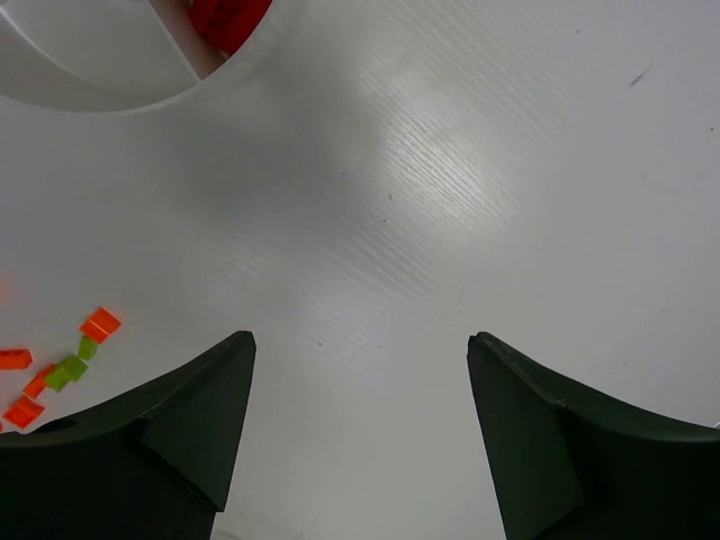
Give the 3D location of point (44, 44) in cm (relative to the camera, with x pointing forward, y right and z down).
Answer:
(21.4, -15.8, -11.3)

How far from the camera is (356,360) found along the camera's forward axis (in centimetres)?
30.4

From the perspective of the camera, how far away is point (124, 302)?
10.70 inches

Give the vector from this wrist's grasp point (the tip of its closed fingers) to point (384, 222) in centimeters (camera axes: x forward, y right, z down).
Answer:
(11.7, 1.2, -5.3)

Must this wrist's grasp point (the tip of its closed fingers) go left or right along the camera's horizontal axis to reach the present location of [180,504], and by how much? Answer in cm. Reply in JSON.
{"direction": "left", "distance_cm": 3.6}

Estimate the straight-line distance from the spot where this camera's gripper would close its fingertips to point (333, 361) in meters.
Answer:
0.16

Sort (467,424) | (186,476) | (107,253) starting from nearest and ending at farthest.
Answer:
(186,476)
(107,253)
(467,424)

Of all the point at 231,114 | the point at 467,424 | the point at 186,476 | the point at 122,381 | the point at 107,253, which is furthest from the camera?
the point at 467,424

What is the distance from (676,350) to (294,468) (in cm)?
30.3

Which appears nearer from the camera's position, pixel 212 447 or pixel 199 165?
pixel 212 447

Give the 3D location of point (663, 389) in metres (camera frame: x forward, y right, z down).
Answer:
(0.342, 0.230, 0.089)

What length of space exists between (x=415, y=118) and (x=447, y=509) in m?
0.32

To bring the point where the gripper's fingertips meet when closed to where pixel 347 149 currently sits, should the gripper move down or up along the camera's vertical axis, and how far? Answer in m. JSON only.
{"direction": "up", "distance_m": 0.092}

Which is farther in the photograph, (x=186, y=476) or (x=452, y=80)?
(x=452, y=80)

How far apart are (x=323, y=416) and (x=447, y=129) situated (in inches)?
8.40

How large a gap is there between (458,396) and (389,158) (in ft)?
0.59

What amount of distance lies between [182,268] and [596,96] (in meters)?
0.26

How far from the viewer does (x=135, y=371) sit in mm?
293

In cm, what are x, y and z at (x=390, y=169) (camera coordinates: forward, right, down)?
(25.3, 1.3, -6.1)

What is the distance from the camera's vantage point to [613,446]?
0.06 metres

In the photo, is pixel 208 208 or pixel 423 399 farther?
pixel 423 399

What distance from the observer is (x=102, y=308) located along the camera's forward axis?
0.27m

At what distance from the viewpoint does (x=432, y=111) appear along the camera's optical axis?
0.24 metres

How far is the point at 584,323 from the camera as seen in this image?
309mm

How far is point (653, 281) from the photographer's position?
0.30m

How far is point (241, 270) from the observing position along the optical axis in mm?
270
